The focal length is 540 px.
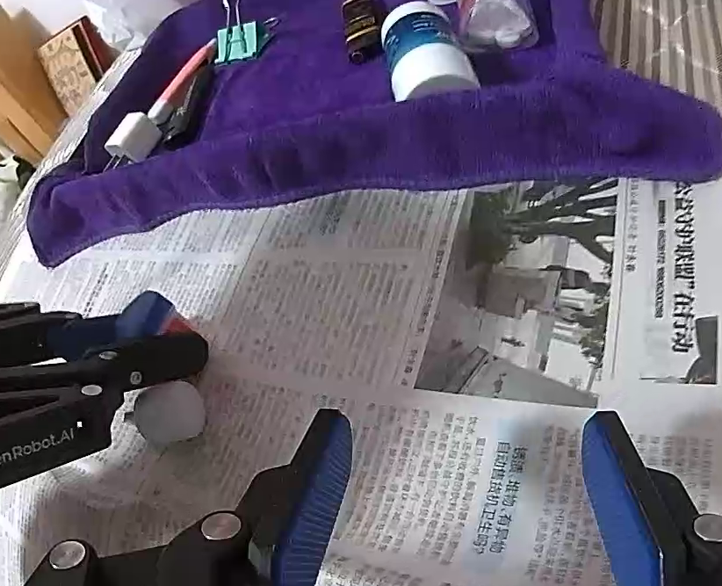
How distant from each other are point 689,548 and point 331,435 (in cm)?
7.2

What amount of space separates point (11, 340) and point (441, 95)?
200mm

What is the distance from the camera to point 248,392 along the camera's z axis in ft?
0.68

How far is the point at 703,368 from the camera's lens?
135mm

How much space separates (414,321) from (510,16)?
15.3 cm

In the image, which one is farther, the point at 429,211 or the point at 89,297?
the point at 89,297

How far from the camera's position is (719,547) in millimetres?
62

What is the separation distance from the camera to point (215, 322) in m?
0.24

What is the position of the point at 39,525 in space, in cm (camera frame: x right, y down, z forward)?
(-15.6, 10.6, 20.4)

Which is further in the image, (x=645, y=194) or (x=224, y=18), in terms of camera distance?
(x=224, y=18)

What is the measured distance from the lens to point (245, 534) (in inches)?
3.13

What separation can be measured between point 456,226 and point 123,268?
0.654 feet

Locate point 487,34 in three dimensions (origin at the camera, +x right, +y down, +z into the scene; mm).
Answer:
(58, -126, 237)

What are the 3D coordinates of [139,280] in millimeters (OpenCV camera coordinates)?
(-123, -6, 281)

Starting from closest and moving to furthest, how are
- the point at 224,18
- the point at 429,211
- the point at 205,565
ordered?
the point at 205,565 < the point at 429,211 < the point at 224,18

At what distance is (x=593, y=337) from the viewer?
0.519 ft

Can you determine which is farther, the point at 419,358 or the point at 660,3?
the point at 660,3

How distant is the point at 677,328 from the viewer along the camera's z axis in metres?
0.14

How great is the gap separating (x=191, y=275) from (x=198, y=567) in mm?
206

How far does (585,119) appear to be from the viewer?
0.17 meters

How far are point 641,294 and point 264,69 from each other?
0.28m

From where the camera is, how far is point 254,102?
0.31 m

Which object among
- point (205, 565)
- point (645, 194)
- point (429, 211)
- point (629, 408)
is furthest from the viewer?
point (429, 211)
